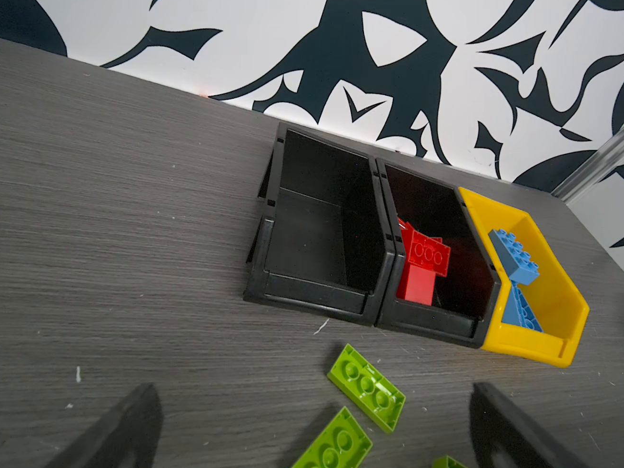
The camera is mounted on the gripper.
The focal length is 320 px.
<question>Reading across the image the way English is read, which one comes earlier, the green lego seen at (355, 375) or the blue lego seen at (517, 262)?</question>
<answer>The green lego.</answer>
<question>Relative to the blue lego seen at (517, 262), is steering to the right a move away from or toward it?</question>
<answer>Toward.</answer>
